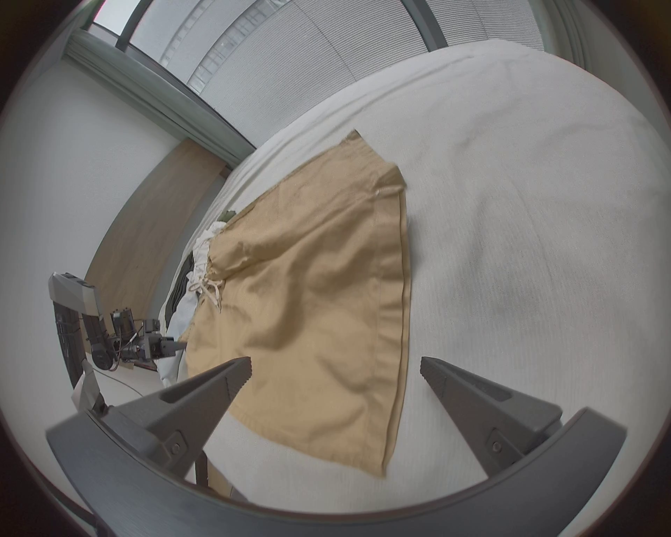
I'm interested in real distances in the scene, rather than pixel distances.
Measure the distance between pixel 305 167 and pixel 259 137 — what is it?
1146mm

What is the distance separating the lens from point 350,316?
0.156 metres

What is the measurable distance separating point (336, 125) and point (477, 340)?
1.716 feet

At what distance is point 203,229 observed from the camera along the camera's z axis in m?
0.762

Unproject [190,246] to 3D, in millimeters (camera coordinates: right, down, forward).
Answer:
(-756, -121, 791)

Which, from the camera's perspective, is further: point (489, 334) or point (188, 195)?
point (188, 195)

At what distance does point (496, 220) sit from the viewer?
11.2cm

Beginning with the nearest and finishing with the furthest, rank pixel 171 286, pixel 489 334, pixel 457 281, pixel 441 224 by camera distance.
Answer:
pixel 489 334 → pixel 457 281 → pixel 441 224 → pixel 171 286

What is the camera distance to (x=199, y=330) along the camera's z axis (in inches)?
11.82

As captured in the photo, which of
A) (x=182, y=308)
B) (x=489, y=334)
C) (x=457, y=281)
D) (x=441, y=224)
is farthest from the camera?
(x=182, y=308)

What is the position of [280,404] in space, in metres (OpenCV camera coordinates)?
(-0.057, 0.138, 0.155)

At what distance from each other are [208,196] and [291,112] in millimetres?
809

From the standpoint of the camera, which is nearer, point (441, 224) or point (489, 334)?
point (489, 334)

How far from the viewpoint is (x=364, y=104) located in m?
0.373

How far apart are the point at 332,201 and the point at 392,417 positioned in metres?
0.211

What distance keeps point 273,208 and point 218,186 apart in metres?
1.219

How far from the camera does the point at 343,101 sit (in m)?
0.508

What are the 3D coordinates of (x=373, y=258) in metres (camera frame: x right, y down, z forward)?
(0.031, -0.009, 0.144)

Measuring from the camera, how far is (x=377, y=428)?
0.099 m

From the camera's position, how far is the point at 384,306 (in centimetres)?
13.7

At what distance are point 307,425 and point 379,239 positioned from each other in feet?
0.565

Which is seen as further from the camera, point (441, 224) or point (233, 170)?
point (233, 170)

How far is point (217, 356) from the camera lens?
266 millimetres
